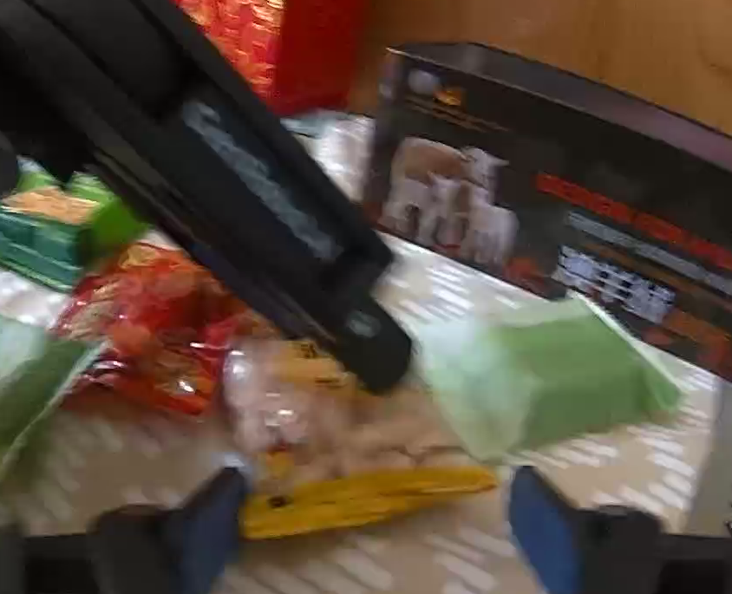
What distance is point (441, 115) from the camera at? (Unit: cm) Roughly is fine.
25 cm
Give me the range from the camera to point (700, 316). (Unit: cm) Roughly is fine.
23 cm
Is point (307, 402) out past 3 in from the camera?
Yes
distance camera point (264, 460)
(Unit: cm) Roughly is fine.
16 cm
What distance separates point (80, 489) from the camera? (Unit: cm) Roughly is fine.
15 cm
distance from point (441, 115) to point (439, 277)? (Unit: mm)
66 mm
